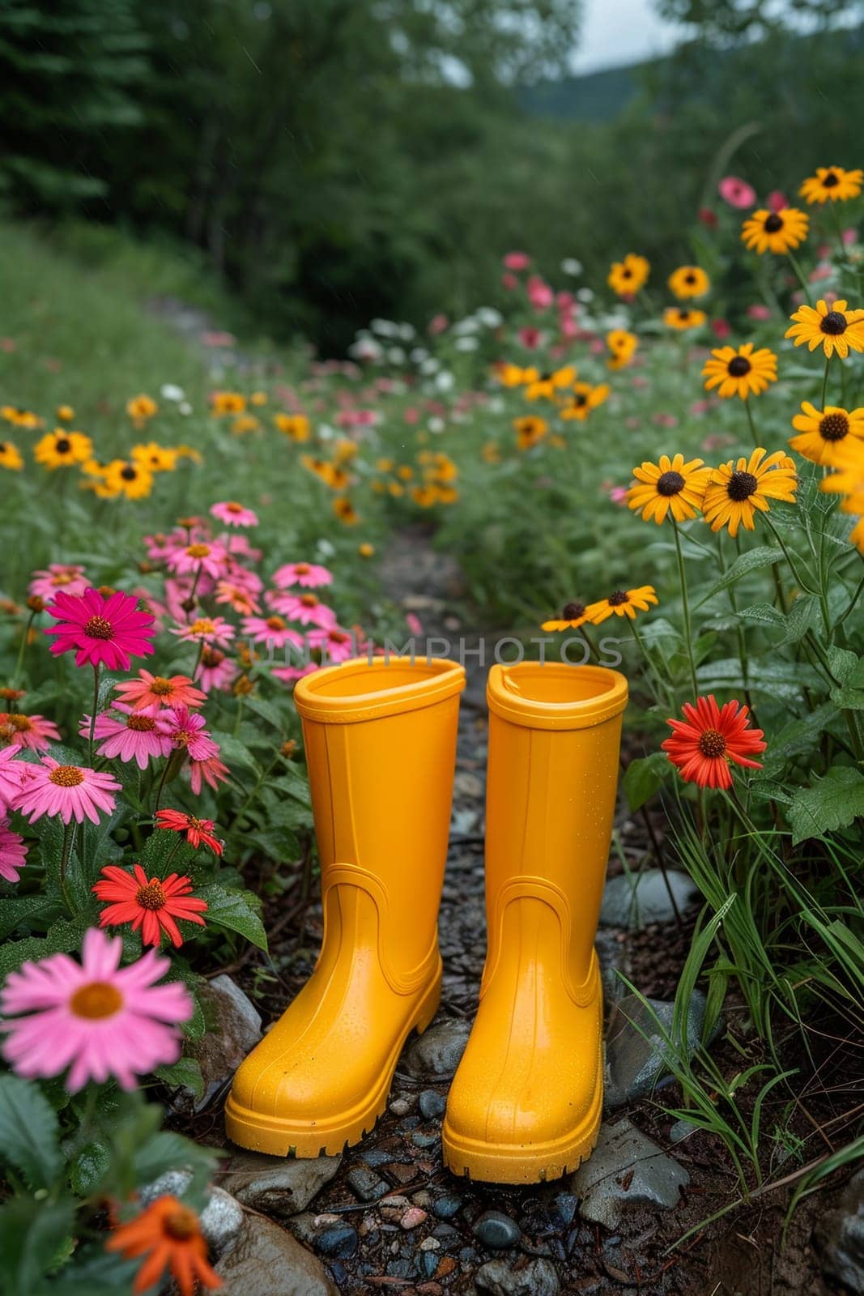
lens-to-rock located at <220, 1041> distance (cm): 83.9
real length of the yellow rubber boot located at <540, 927> (cm): 31.7
length (the red flower located at <148, 902>) (cm): 6.2
the rock located at <220, 1041> ↔ the yellow rubber boot located at <540, 927> distance (cm): 21.3
